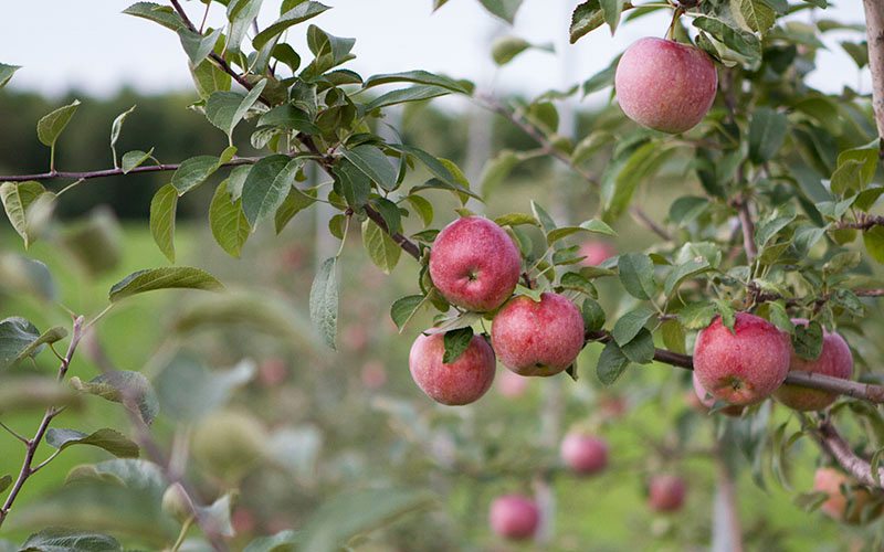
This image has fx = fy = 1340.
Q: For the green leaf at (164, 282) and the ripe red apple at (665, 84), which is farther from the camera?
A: The ripe red apple is further.
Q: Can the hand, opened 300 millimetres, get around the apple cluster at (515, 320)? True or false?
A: true
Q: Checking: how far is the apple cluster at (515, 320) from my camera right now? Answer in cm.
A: Looks like 101.3 centimetres.
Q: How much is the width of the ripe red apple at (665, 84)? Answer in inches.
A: Around 3.1 inches, I'd say.
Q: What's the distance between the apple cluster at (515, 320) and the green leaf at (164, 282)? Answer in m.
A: Around 0.272 metres.
